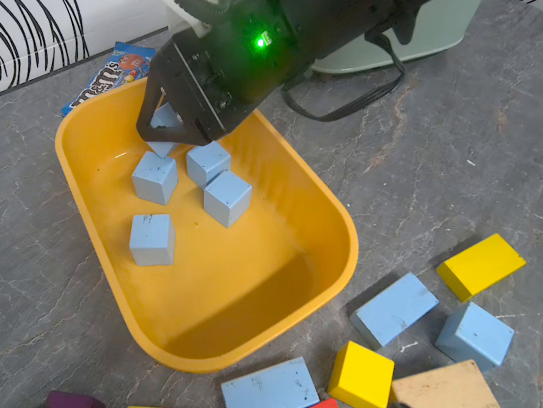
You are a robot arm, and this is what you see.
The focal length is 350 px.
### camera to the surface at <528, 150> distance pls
41.5cm

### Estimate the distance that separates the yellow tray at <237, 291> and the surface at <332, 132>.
20.5cm

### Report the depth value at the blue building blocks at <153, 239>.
26.3cm

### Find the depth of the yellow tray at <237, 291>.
28.1cm

